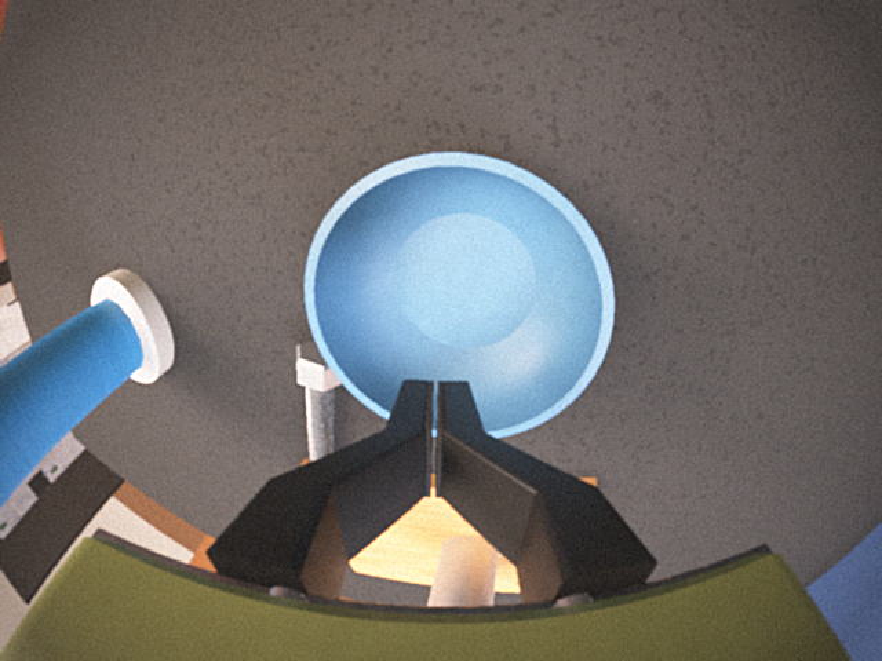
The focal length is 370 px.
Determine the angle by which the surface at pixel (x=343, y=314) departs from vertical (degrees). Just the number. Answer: 23
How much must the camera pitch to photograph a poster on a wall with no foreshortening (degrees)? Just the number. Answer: 60
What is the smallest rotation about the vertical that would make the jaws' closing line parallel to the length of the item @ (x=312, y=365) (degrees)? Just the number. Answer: 80
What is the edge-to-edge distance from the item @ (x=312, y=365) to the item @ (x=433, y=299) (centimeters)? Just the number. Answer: 1.7
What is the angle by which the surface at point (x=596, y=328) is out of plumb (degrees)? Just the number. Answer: 8
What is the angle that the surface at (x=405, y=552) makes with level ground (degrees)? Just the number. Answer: 0
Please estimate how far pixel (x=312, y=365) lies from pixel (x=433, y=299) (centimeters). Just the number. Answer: 6.6
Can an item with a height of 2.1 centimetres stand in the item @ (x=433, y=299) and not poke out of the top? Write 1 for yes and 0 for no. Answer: 1
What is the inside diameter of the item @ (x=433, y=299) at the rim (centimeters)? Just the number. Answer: 10.5
